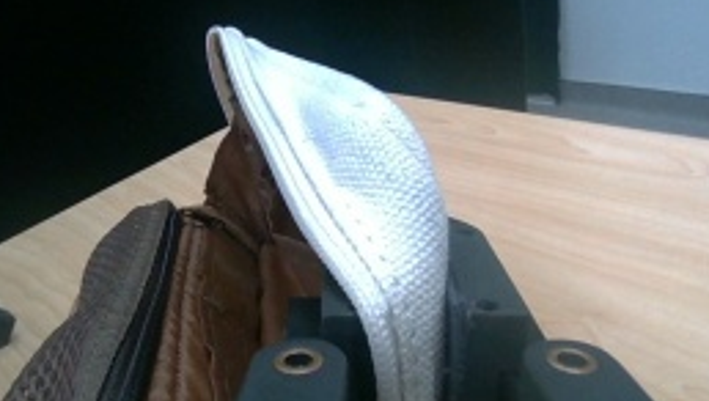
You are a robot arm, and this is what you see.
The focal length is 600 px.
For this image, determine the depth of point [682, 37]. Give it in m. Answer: 1.609
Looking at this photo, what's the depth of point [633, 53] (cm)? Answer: 172.0
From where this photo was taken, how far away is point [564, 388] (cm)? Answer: 6.4
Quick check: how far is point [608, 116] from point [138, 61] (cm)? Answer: 137.6
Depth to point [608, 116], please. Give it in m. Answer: 1.744
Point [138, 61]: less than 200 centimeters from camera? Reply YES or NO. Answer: YES
